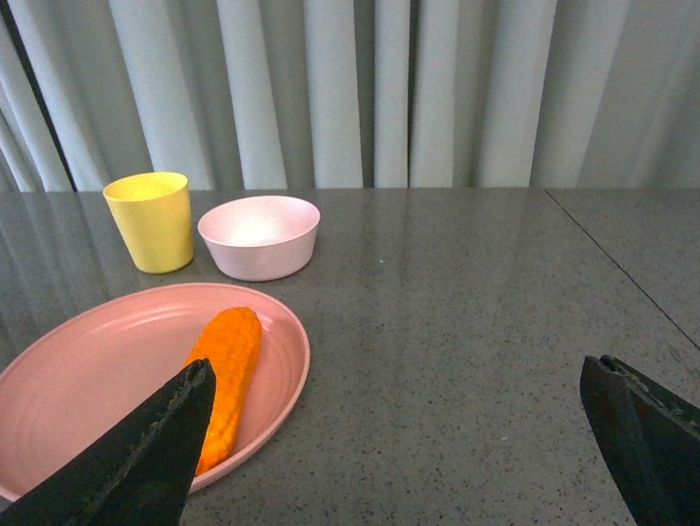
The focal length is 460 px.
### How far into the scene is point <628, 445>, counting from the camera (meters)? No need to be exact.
Roughly 0.08 m.

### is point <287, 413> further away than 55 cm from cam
No.

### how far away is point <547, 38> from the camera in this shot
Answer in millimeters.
Roughly 551 mm.

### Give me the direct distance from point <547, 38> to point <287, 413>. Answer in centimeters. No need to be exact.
Roughly 54 cm.

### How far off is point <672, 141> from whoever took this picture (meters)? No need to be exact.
Roughly 0.66 m.

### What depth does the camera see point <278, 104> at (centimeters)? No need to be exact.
Roughly 61 cm.

